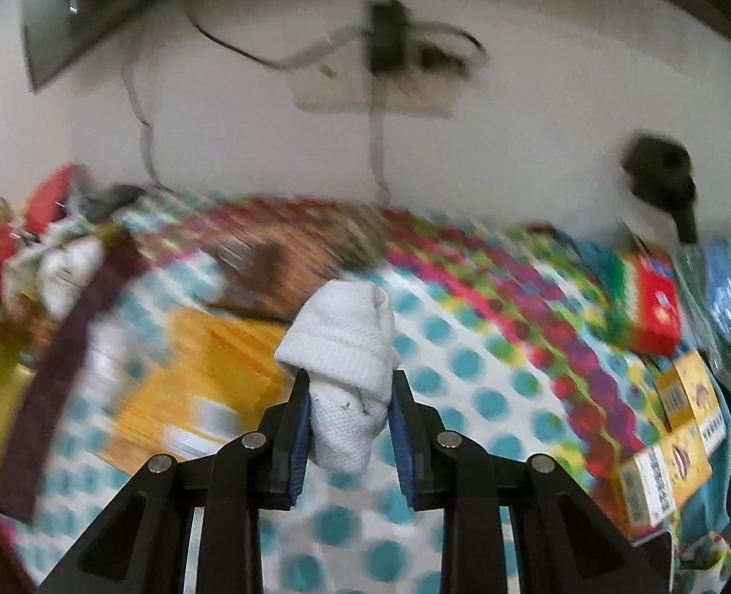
point (188, 56) range from camera	273 millimeters
range to point (602, 296)	250 millimeters
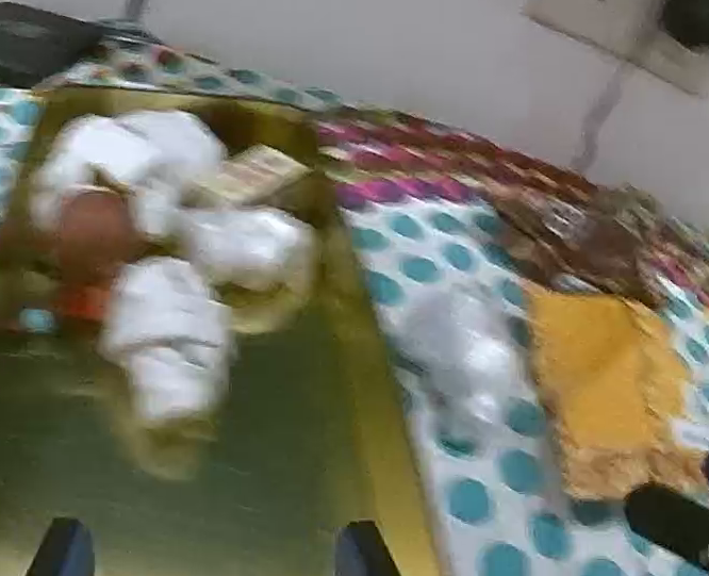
point (652, 28) range from camera	463 millimeters
range to point (539, 400)	334 millimeters
